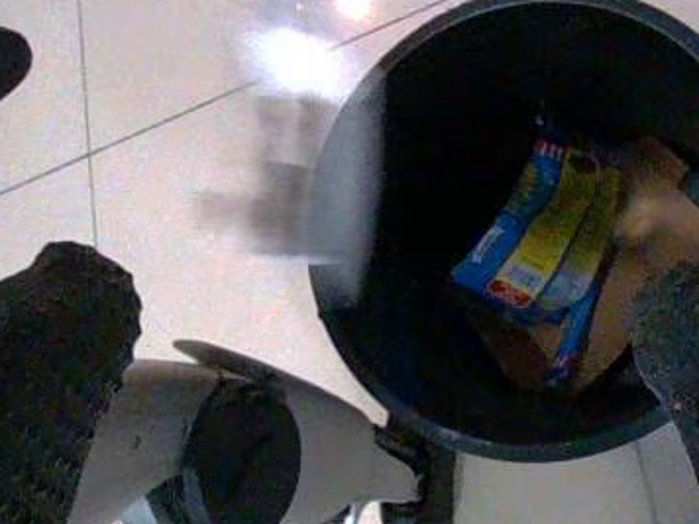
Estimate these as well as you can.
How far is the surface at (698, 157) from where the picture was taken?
22.2 in.
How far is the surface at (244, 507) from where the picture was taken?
14.8 in.
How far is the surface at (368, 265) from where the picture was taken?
21.2 in.
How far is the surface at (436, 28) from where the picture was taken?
18.8 in.
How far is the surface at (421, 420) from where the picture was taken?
17.6 in.
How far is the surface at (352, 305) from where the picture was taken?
20.3 in.
